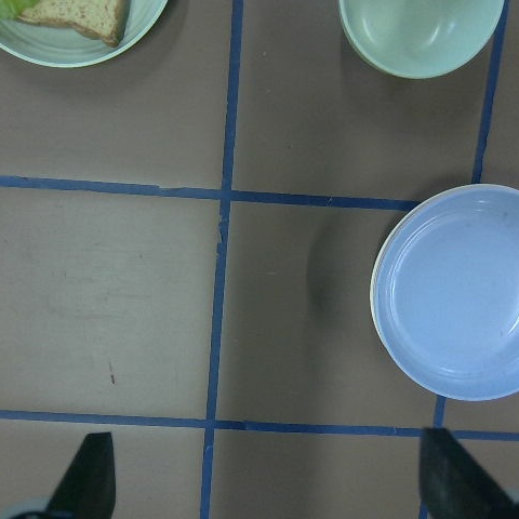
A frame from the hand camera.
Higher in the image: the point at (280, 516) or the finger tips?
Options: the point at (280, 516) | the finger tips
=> the finger tips
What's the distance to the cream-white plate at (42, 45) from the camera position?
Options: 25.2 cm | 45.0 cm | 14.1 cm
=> 45.0 cm
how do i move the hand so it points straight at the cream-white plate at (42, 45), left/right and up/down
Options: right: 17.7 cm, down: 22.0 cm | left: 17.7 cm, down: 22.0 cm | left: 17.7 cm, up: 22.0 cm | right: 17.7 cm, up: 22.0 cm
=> left: 17.7 cm, up: 22.0 cm
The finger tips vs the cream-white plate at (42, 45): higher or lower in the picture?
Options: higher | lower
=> lower
